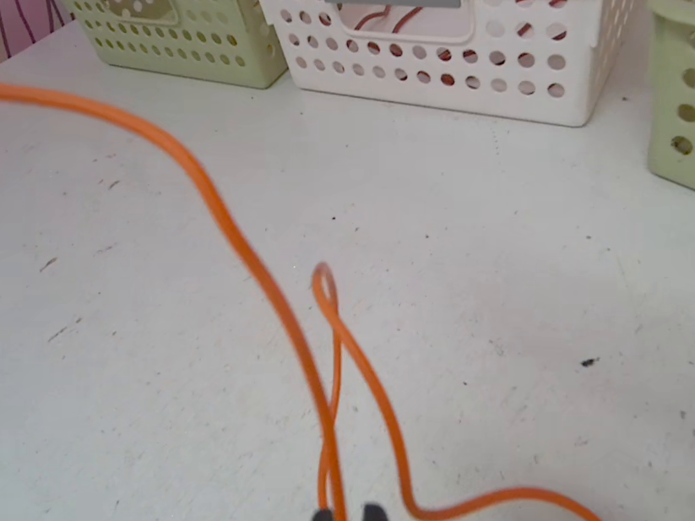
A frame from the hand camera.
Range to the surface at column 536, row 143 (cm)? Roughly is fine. 30 cm.
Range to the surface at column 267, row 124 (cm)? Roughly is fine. 37 cm.
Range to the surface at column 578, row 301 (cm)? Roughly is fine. 23 cm.
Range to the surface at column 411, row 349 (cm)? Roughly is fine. 23 cm.
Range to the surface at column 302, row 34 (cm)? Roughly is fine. 34 cm.
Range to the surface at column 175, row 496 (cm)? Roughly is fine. 22 cm.
